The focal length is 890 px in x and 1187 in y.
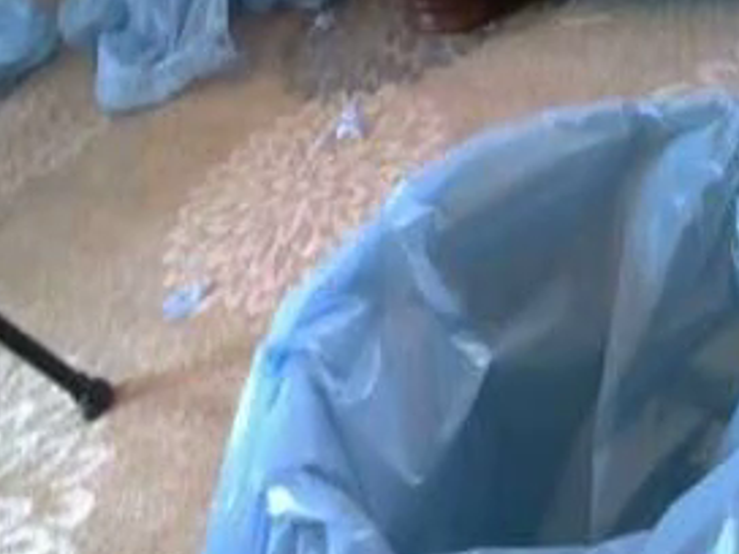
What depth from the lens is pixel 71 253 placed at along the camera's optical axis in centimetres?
109.2

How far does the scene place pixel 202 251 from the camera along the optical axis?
984 mm

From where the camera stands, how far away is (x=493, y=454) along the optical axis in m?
0.34

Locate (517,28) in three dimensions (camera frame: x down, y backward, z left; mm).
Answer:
(-224, -1067, -182)

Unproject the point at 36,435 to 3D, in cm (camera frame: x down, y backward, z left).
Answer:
(11.3, -86.3, 30.7)

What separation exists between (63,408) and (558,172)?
0.66m

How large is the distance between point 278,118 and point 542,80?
347mm

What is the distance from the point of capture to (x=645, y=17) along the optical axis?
976 millimetres

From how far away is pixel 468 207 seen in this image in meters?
0.35

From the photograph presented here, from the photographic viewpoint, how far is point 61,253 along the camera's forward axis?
3.612 feet

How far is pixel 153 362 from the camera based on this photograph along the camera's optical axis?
87.9 centimetres

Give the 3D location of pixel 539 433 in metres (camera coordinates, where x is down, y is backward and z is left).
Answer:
(0.047, -0.348, -0.069)

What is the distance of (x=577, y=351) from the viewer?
347mm

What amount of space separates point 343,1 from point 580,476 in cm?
104.3

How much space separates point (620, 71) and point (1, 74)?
3.418 ft

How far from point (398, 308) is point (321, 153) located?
2.349 feet

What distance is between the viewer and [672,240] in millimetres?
318

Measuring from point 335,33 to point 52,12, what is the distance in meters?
0.72
